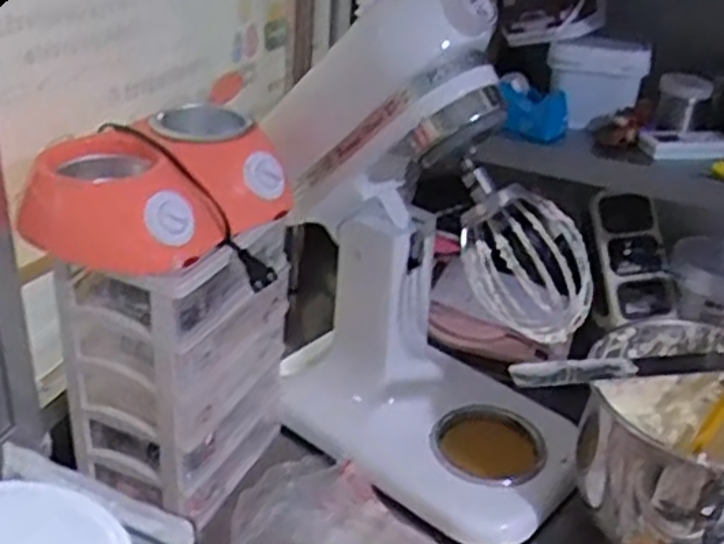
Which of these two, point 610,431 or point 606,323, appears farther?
point 606,323

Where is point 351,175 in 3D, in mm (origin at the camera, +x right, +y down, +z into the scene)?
(-12, -104, 896)

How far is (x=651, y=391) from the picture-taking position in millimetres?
897

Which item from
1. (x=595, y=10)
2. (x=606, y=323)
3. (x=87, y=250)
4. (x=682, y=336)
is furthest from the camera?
(x=606, y=323)

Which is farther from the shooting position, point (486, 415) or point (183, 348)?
point (486, 415)

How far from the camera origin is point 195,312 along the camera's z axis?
0.743 meters

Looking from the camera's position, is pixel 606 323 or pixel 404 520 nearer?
pixel 404 520

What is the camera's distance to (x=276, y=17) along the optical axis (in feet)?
3.659

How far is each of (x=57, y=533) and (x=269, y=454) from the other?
36.1 cm

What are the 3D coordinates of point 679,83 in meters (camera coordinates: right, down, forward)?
(0.401, -0.238, 1.042)

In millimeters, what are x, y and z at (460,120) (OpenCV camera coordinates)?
(94, -145, 796)

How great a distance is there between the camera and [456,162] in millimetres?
839

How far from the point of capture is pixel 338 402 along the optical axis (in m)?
0.941

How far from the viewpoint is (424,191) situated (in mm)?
882

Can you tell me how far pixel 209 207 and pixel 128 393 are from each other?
7.76 inches

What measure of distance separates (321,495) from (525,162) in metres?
0.474

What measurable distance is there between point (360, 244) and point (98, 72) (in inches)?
13.17

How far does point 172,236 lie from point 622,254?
2.222ft

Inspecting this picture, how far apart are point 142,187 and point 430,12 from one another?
12.94 inches

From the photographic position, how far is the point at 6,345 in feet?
2.555

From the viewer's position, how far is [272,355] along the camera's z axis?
3.055ft

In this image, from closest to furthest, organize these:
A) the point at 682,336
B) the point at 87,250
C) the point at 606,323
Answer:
the point at 87,250 < the point at 682,336 < the point at 606,323

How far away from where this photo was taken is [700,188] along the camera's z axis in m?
0.961
